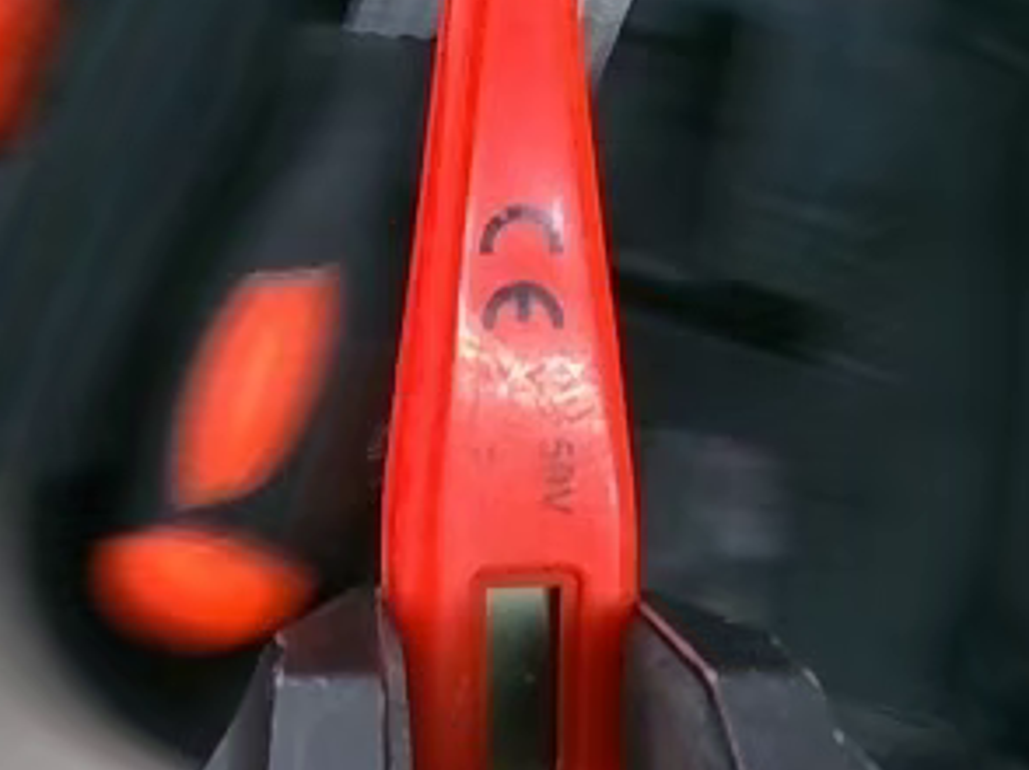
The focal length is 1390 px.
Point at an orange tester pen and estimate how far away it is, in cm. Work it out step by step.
Position in the image: (495, 477)
Endpoints: (383, 535), (635, 535)
Size in the image = 635 - 383 = 252 px
Actual size: about 1.7 cm
Distance from the camera = focal length * actual size / size in the image = 1390 * 1.7 / 252 = 9.4 cm
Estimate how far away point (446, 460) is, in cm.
8.9
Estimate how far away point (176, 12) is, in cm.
17.6
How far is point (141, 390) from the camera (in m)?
0.168
